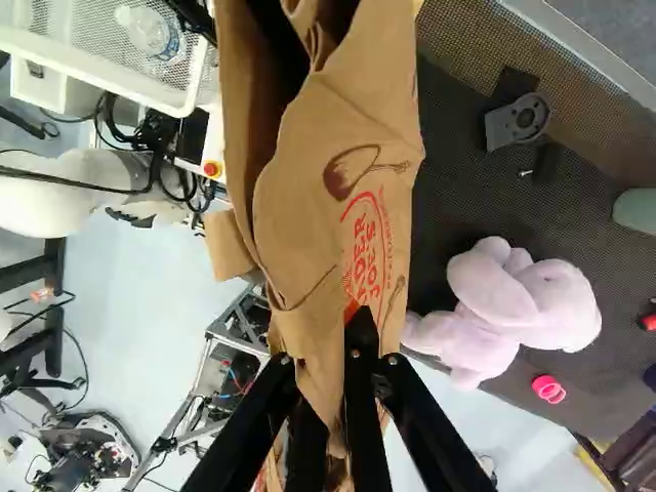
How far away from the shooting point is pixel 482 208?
458mm

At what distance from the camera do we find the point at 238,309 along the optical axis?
801 mm

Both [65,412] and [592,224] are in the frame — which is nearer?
[592,224]

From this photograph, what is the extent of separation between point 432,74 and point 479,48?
3.11 inches

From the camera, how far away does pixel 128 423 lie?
1.670 meters

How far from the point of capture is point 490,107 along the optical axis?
15.82 inches

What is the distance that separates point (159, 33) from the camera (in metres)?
0.377

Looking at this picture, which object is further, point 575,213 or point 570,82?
point 575,213

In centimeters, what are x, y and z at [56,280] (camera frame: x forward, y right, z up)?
(129.8, -153.3, -12.4)

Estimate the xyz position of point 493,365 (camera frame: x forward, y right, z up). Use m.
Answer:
(0.411, 0.264, -0.182)

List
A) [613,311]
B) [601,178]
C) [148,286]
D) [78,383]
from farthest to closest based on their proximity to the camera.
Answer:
[78,383], [148,286], [613,311], [601,178]

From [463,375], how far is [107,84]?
0.726 meters

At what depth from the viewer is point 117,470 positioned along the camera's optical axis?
165.2 cm

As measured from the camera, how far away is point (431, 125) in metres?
0.418

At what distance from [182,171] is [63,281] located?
1.331 meters

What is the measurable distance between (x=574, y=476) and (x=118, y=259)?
10.869ft

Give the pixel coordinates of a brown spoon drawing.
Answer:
(353,172)

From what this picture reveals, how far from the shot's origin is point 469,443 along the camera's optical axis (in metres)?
1.599
